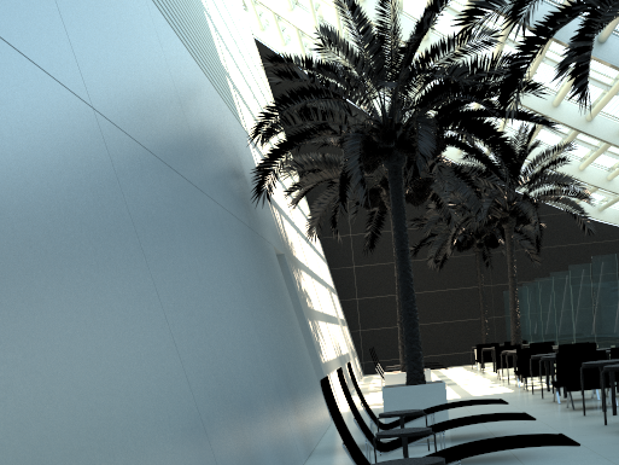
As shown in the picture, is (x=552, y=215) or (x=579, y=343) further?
(x=552, y=215)

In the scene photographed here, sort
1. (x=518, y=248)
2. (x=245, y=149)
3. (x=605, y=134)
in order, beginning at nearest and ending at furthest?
1. (x=245, y=149)
2. (x=605, y=134)
3. (x=518, y=248)

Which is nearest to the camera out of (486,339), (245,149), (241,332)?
(241,332)

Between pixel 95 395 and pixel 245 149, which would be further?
pixel 245 149

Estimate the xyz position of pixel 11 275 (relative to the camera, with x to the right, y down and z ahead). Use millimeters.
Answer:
(-1292, 196, 4725)

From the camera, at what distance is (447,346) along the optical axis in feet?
135

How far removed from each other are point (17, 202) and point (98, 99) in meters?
2.99

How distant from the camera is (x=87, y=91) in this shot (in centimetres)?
784

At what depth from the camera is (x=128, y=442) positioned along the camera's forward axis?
5.50 meters

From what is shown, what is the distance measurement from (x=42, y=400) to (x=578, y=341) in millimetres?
21272

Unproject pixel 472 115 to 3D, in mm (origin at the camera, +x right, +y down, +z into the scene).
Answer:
(2537, -1765, 17082)

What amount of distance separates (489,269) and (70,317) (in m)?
36.8

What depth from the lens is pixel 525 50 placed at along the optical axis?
12258mm

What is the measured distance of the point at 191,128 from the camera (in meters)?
13.1

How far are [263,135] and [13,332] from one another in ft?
41.8

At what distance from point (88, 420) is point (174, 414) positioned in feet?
5.95

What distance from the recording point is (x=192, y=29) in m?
17.8

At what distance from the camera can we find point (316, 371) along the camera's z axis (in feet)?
67.9

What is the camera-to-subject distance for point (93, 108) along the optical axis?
7838 millimetres

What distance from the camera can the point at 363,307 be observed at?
41.5 meters

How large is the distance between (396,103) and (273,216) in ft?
14.6

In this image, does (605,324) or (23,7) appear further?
(605,324)

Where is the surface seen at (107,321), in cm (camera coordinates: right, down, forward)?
(-113, 50, 602)
